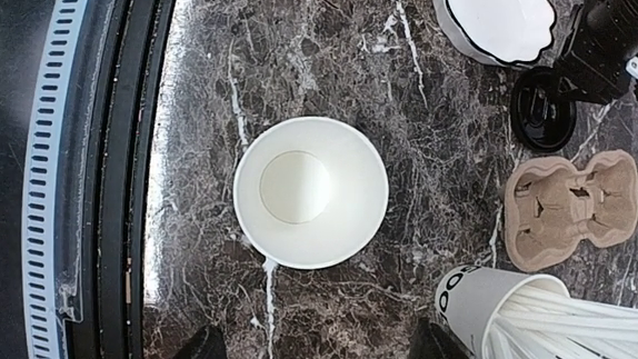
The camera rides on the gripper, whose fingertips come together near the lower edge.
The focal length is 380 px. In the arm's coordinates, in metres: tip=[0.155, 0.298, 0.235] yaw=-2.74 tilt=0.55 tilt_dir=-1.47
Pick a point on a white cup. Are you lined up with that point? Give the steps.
White cup: at (470, 295)
Going straight down, the gripper lands at: (285, 259)
Gap right in the picture ≈ 0.147 m
Gap up in the picture ≈ -0.050 m
Picture right, in the arm's axes = (cos(yaw), sin(yaw)) = (cos(-2.74), sin(-2.74)) = (-0.920, -0.391)
Picture up, in the arm's axes = (-sin(yaw), cos(yaw)) = (0.391, -0.920)
Move = gap right * picture right + gap up * picture up = 0.147 * (-0.920, -0.391) + (-0.050) * (0.391, -0.920) = (-0.155, -0.011) m
New position = tip + move = (0.155, 0.298) + (-0.155, -0.011) = (0.000, 0.287) m
Length of the move = sqrt((-0.155)^2 + (-0.011)^2) = 0.155 m
Lined up (within 0.02 m)? 0.155 >= 0.02, so no
